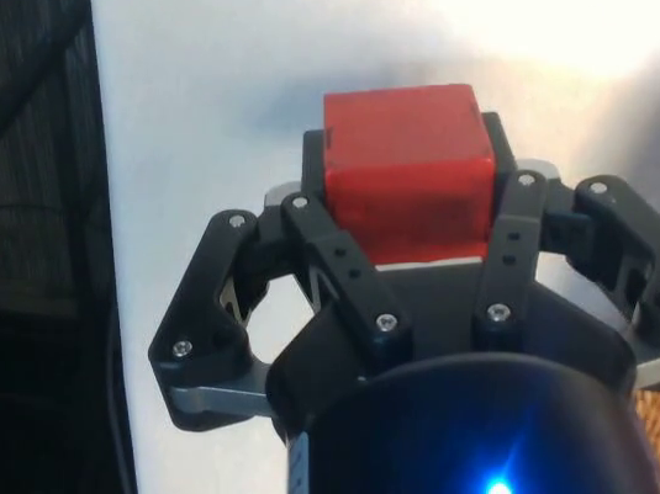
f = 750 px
Which lies at a shorter distance from the camera: the red cube at pixel (410,169) or the surface at (516,245)?
Answer: The surface at (516,245)
Judging from the image, how far is the surface at (516,245) from the surface at (12,309) in centimeters?
Answer: Approx. 156.9 cm
How far away from the viewer does the surface at (428,325) sit in centimeters?
Answer: Approx. 14.1 cm
Depth estimate for the surface at (590,35), please. Report lengths in centimeters.
Answer: Approx. 28.0 cm
